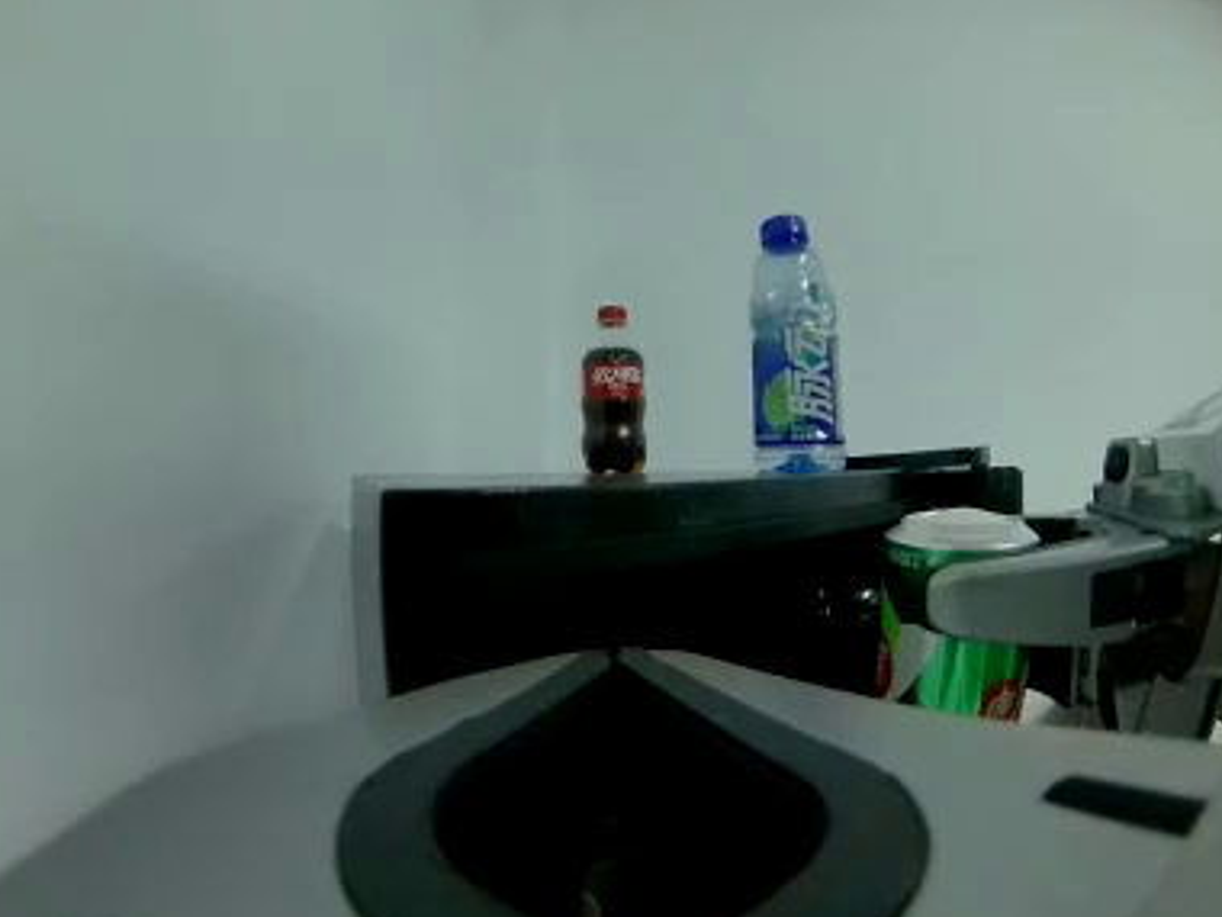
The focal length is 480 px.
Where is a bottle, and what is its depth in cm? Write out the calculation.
Position in the image: (795, 352)
Endpoints: (754, 345), (838, 343)
Size in the image = √((838 − 754)² + (345 − 343)²) = 84 px
Real size ≈ 6.3 cm
Depth = focal length × real size / size in the image = 480 × 6.3 / 84 = 36.0 cm
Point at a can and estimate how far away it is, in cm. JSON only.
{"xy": [924, 667], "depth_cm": 14.9}
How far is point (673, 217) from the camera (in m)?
0.777
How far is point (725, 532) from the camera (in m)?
0.205
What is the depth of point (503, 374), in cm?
74.6
